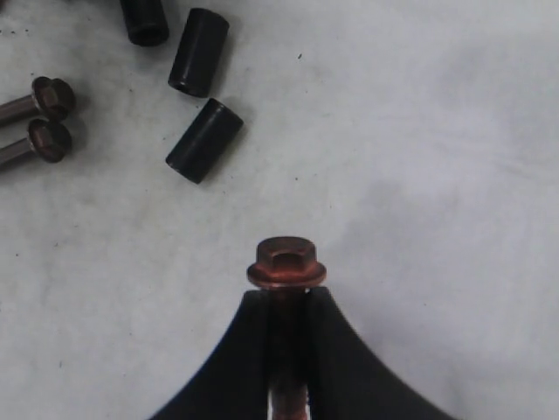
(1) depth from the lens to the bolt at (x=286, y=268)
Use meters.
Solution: It's 0.10 m away.
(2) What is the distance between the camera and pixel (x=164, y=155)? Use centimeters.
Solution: 19 cm from the camera.
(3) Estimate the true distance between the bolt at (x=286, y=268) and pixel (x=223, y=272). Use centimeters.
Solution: I'd say 9 cm.
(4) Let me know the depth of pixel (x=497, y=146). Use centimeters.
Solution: Roughly 17 cm.
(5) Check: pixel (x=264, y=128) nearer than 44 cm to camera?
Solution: Yes.
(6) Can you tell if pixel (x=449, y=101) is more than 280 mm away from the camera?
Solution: No.
